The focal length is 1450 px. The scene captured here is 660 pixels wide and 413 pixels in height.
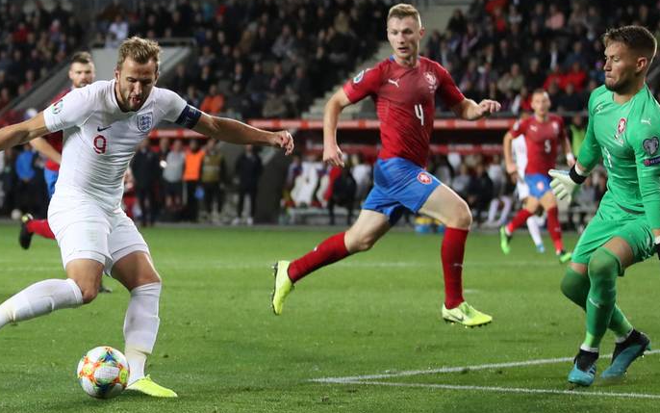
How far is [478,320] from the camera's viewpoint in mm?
10437

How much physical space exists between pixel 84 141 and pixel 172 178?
82.8ft

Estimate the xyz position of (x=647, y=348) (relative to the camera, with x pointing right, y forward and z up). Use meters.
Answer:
(1.97, 9.04, -0.88)

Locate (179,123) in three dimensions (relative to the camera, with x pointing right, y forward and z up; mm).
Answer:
(-880, 8430, 484)

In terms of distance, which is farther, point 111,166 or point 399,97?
point 399,97

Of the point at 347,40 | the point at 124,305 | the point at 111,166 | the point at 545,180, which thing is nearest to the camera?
the point at 111,166

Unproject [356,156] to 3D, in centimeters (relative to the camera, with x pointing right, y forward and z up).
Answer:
(58, 3178, 110)

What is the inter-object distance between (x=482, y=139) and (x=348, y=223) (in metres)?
3.50

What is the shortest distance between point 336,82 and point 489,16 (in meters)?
4.09

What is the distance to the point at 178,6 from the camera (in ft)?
126

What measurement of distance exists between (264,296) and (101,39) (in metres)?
25.5

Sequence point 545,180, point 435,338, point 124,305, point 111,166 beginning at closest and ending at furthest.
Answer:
point 111,166 → point 435,338 → point 124,305 → point 545,180

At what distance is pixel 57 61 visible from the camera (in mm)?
39229

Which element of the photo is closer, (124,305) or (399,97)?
(399,97)

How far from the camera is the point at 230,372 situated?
9154 millimetres

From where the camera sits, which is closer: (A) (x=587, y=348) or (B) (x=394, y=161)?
(A) (x=587, y=348)

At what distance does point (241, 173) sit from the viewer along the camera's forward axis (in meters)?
32.3

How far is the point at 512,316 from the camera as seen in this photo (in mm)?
12812

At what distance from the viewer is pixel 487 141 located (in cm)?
3180

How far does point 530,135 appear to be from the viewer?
2030 centimetres

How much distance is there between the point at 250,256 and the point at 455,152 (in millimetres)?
11453

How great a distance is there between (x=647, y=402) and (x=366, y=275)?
9.72 m

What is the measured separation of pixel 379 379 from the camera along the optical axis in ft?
28.8
